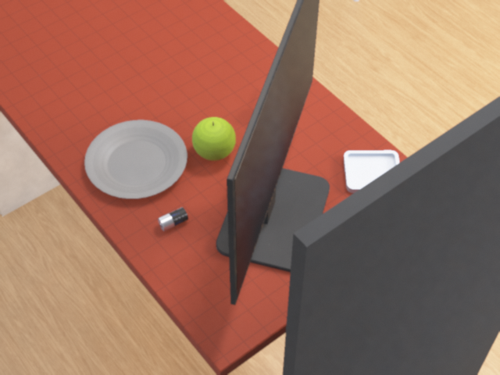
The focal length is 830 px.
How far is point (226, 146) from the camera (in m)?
1.57
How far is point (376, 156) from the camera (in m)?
1.61
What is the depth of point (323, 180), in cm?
157.0
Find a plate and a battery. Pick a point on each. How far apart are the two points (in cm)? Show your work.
Plate: at (135, 158), depth ≈ 160.9 cm
Battery: at (173, 219), depth ≈ 149.7 cm
Offset across the image ≈ 14.0 cm
Depth offset = 160.9 − 149.7 = 11.2 cm
Total distance = √(offset across the image² + depth offset²) = √(14.0² + 11.2²) = 17.9 cm
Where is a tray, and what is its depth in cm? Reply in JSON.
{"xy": [366, 166], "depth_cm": 159.9}
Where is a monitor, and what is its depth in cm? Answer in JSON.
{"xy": [268, 160], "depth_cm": 128.4}
